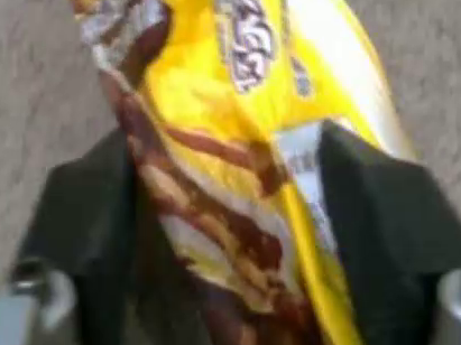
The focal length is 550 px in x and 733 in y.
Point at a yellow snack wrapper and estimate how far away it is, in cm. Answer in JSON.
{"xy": [224, 43], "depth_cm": 12.2}
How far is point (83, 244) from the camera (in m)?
0.088
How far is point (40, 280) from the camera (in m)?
0.081
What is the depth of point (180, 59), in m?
0.122
